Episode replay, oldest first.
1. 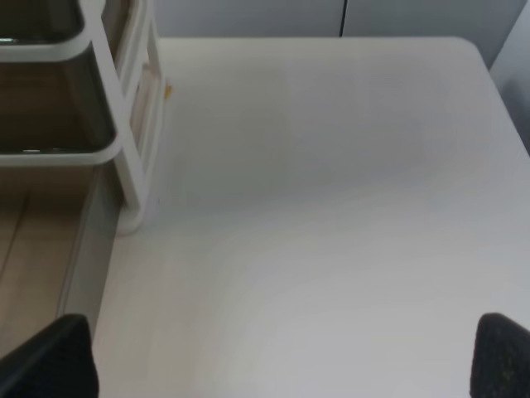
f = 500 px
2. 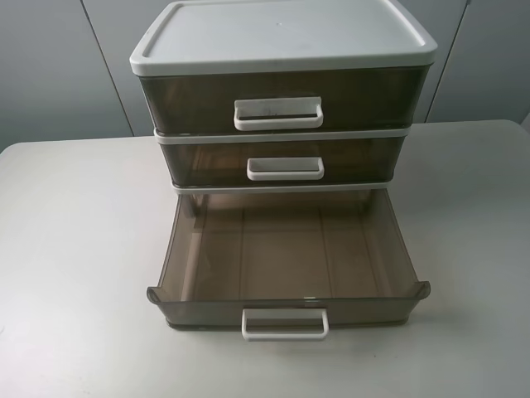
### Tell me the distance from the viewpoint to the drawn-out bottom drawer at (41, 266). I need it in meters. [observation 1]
0.413 m.

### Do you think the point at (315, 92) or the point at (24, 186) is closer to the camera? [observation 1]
The point at (24, 186).

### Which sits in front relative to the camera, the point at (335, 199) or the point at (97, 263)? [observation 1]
The point at (97, 263).

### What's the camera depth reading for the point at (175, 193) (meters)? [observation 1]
0.478 m.

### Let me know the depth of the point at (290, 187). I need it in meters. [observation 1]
0.487 m.

